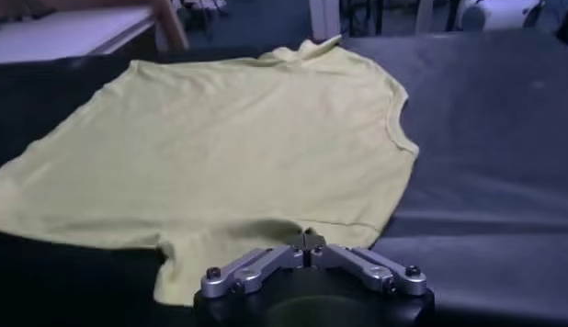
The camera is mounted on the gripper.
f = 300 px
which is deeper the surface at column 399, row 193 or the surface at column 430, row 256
The surface at column 399, row 193, it's more distant.

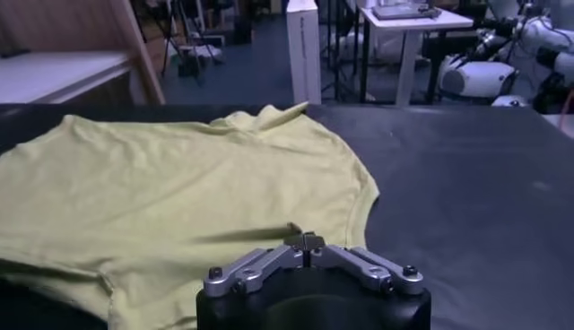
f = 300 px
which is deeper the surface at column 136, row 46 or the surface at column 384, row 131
The surface at column 136, row 46, it's more distant.

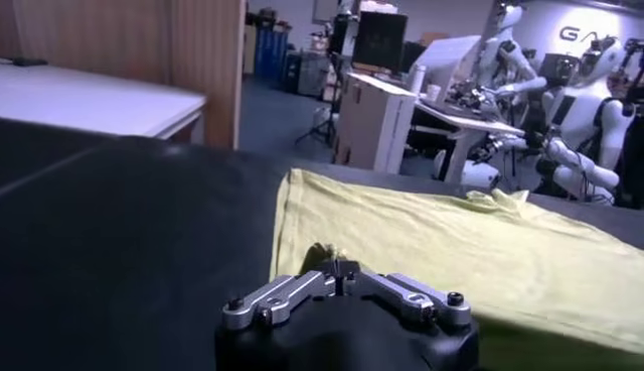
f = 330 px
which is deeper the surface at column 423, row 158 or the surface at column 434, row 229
The surface at column 423, row 158, it's more distant.

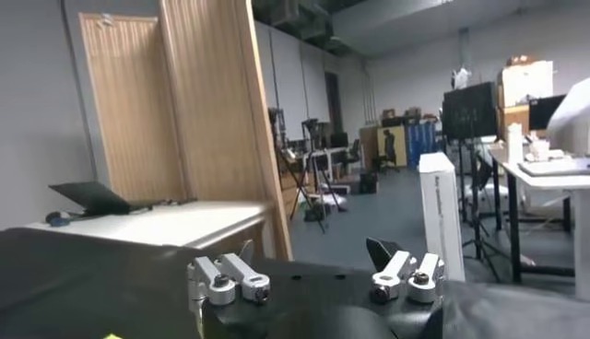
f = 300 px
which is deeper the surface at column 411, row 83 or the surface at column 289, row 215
The surface at column 411, row 83, it's more distant.

